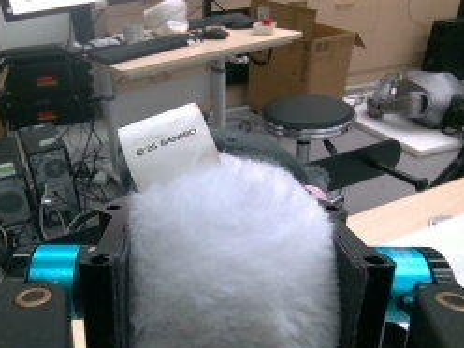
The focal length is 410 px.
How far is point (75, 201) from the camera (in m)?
1.662
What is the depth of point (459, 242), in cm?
47.2
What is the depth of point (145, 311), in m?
0.080
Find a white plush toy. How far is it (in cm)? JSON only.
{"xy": [223, 287], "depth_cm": 7.7}
